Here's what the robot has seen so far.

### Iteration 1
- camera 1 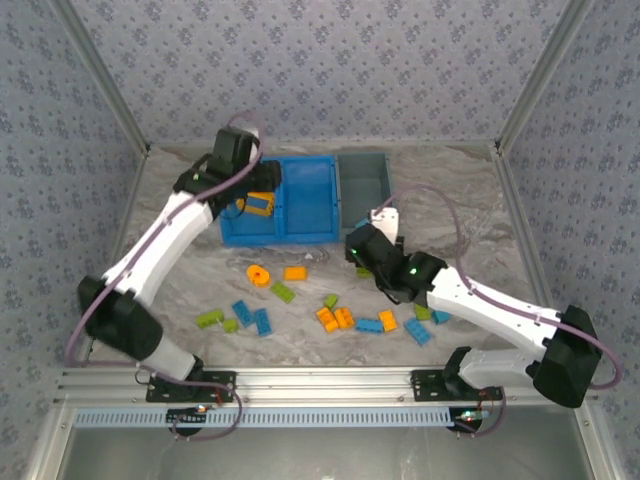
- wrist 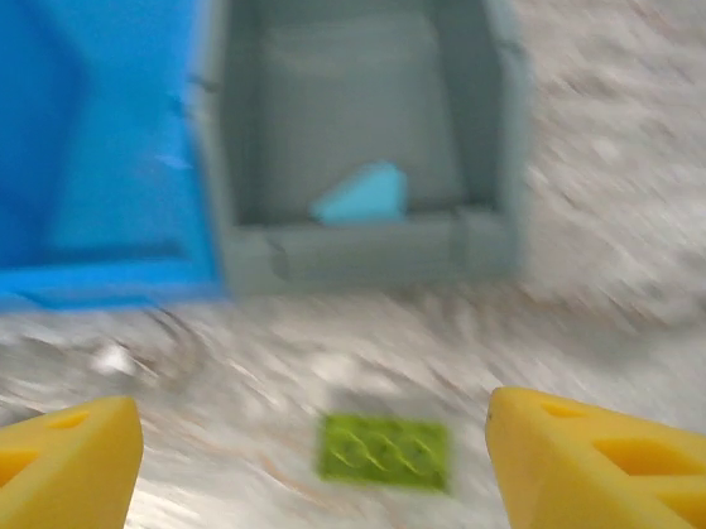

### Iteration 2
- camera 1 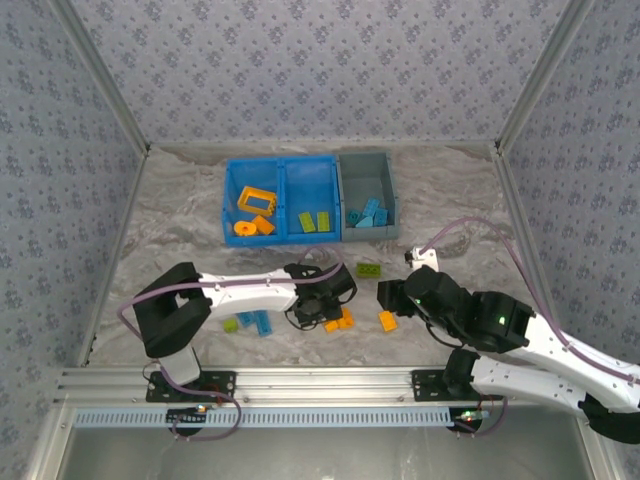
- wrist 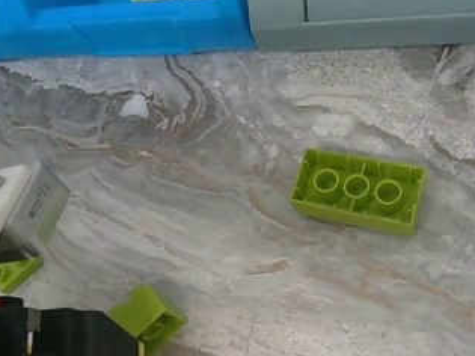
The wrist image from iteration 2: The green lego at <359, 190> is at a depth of 31.0 centimetres.
